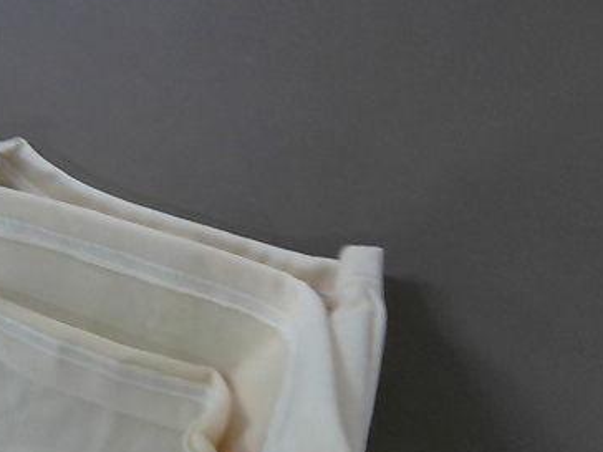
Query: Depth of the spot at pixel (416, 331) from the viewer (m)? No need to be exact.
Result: 0.27
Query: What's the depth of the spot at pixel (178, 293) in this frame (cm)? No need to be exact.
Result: 26
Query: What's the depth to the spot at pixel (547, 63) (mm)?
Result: 253
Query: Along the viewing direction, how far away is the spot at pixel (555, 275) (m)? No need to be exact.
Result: 0.26
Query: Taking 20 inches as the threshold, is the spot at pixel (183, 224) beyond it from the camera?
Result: No
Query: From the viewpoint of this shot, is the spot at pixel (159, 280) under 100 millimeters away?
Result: No
